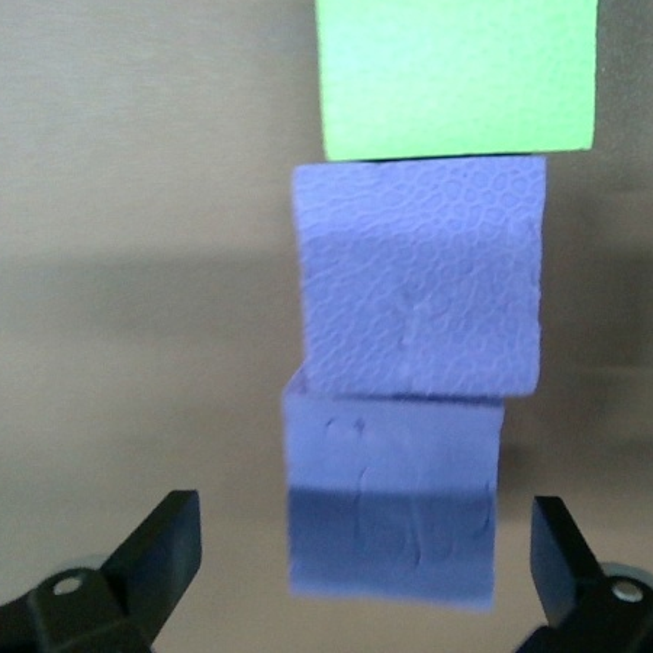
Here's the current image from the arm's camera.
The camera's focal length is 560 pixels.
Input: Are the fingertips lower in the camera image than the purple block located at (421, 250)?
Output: Yes.
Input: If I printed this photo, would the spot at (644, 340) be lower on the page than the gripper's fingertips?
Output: No.
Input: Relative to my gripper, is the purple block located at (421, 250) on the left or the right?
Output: Right, that's it.
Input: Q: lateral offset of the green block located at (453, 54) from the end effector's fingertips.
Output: Roughly 2.2 cm right.
